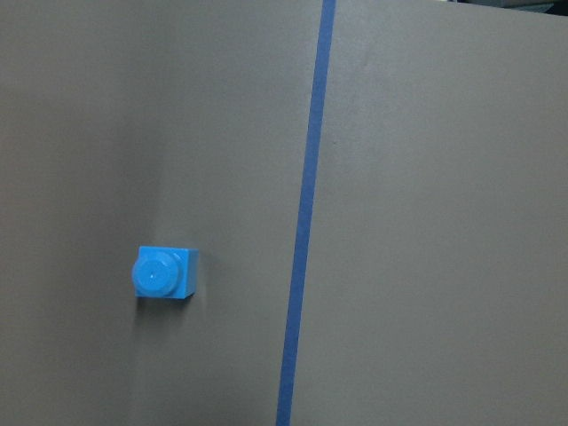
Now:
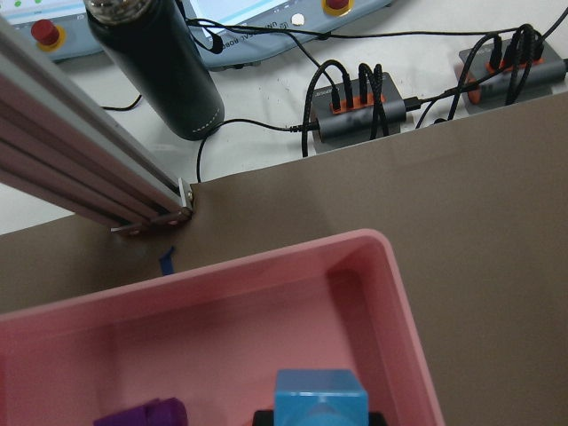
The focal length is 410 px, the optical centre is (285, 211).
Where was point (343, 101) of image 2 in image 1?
out of view
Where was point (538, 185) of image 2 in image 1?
[206, 64]
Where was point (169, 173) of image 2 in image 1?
out of view
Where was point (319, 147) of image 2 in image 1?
out of view
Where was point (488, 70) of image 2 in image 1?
out of view
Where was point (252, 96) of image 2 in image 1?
out of view
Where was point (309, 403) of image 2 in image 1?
moved
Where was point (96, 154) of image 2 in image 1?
out of view
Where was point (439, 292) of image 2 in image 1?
[53, 132]
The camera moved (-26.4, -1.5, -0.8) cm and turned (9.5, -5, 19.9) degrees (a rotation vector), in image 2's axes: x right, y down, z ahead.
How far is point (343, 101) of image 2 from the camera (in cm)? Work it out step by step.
Same point in image 1: out of view, so can't triangulate
Depth ≈ 45.5 cm
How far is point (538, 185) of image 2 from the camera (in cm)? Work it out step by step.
Same point in image 1: (206, 64)
Lens distortion: small
Corrected for the turn = (206, 64) rotated by (-9.5, 5, -19.9) degrees = (213, 165)
Disparity in x = 213 − 538 = -325 px
Pixels from centre = 213 − 285 = -72 px
Depth = (focal length × move right − pixels from centre × move ahead) / disparity = (410 × (-26.4) − (-72) × (-0.8)) / (-325) = (-10824 − 57.6) / (-325) = -10881.6 / (-325) = 33.5 cm
